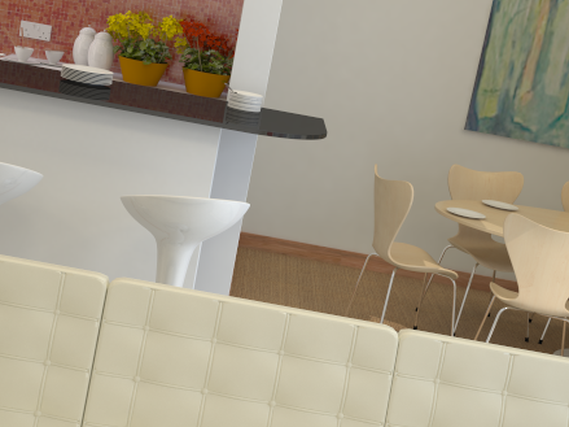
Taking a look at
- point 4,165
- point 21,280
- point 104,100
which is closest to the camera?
point 21,280

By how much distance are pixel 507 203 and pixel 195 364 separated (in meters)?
4.20

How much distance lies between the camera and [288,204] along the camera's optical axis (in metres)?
7.57

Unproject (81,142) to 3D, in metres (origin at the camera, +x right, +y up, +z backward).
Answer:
(-0.78, 0.27, -4.35)

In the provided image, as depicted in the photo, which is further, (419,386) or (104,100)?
(104,100)

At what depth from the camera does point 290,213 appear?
24.9 ft

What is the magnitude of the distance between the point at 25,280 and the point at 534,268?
10.1 ft

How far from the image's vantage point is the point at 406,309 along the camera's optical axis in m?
6.86

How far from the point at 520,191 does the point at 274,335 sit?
4.14 m

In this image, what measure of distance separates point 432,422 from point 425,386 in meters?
0.10

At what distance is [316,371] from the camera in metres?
3.02

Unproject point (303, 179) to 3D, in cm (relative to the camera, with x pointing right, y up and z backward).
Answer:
(13, 22, -754)

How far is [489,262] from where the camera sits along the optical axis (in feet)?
21.3

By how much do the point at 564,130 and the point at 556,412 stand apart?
4665mm

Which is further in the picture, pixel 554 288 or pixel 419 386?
pixel 554 288

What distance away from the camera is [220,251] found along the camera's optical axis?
16.7 ft

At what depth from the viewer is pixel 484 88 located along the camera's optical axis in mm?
7409

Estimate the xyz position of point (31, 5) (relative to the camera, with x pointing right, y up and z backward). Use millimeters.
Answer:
(-1616, 1324, -7309)

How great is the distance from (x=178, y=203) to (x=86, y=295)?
0.87m

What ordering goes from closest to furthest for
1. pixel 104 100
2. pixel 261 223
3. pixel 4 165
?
1. pixel 4 165
2. pixel 104 100
3. pixel 261 223

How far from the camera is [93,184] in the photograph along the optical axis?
438 cm

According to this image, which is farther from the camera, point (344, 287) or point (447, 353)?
point (344, 287)

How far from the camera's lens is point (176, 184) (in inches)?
173
